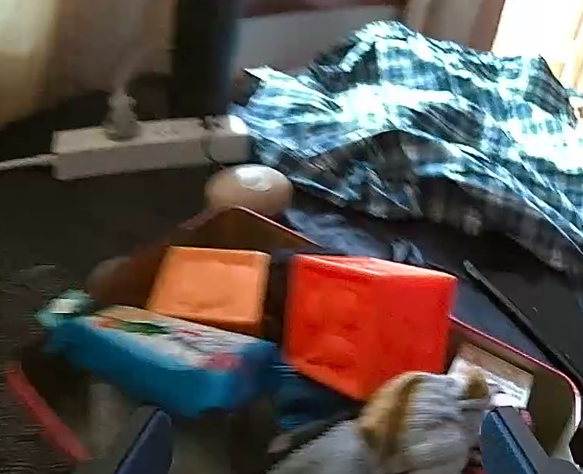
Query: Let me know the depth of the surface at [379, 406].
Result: 0.154 m
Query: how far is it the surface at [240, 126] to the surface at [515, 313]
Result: 0.303 m
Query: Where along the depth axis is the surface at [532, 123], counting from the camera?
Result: 0.625 m
